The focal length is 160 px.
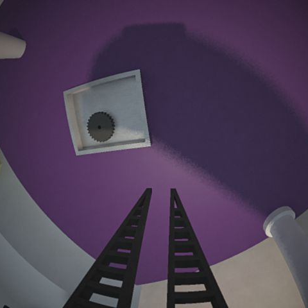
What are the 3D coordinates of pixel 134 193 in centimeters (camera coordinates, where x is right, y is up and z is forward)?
(-3.8, -7.7, 30.0)

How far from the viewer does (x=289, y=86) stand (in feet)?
0.613

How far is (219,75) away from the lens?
8.20 inches

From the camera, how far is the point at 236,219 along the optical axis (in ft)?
0.955

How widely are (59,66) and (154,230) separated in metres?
0.398

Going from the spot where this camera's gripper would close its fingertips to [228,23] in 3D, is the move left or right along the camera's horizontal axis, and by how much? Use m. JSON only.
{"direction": "right", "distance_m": 0.109}

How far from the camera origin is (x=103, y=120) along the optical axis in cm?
24.8

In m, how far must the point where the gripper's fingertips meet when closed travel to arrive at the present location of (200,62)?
0.199

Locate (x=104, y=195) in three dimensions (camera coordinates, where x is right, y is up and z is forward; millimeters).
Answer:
(-104, -86, 313)

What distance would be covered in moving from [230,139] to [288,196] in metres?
0.214

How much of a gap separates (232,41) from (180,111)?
0.151 metres

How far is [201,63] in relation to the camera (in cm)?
20.7

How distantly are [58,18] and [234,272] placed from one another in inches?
30.21

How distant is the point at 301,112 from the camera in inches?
7.72

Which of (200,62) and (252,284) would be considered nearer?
(200,62)

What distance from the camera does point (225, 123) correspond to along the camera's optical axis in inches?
9.14

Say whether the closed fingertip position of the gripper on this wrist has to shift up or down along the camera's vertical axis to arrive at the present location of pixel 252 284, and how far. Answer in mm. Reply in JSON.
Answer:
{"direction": "down", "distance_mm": 310}

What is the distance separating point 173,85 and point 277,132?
0.203m

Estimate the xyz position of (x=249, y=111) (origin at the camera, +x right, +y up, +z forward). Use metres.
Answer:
(0.155, 0.070, 0.218)

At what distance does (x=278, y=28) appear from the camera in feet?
0.499

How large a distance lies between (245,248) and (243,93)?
391mm

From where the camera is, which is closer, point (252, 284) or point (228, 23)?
point (228, 23)

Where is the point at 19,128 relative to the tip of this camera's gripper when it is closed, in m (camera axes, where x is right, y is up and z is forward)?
(-0.353, 0.094, 0.168)

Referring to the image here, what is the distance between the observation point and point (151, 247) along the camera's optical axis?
1.155 feet
